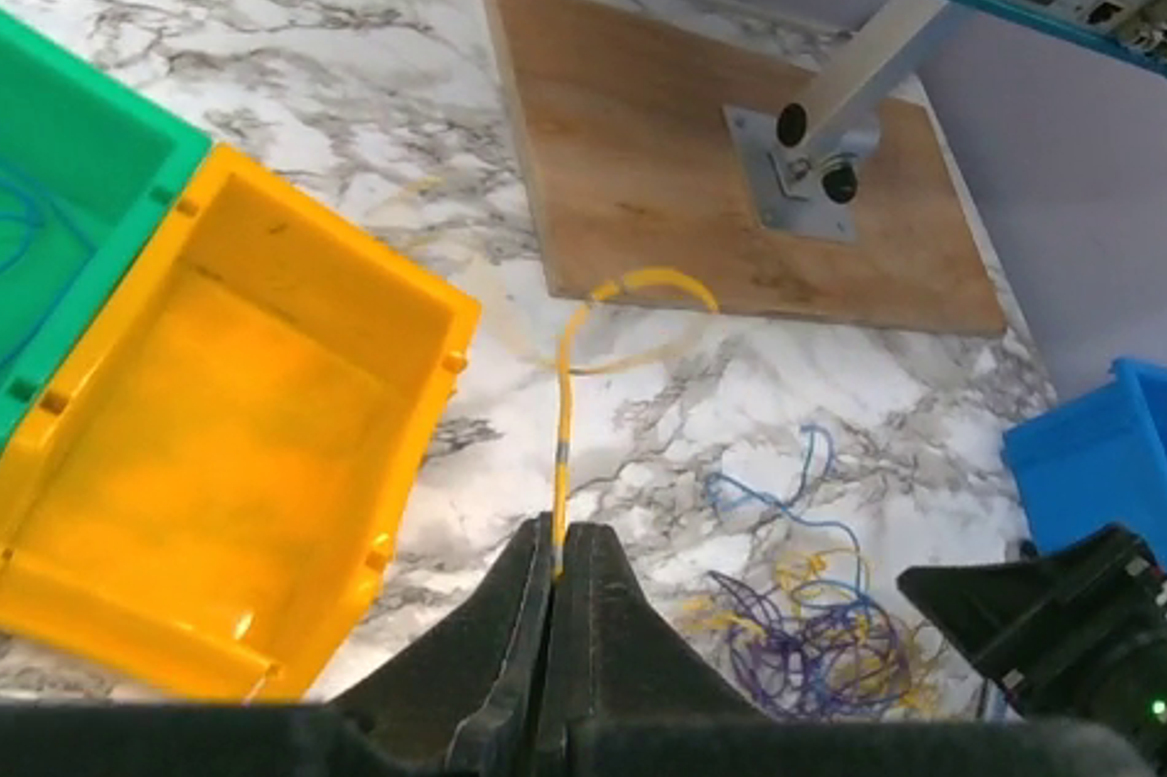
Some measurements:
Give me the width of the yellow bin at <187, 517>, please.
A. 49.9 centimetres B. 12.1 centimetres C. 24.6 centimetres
B. 12.1 centimetres
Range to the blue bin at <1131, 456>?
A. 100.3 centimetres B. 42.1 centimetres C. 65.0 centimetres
C. 65.0 centimetres
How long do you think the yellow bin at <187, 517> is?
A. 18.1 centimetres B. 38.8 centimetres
A. 18.1 centimetres
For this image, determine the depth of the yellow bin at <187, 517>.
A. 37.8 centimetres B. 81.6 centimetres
A. 37.8 centimetres
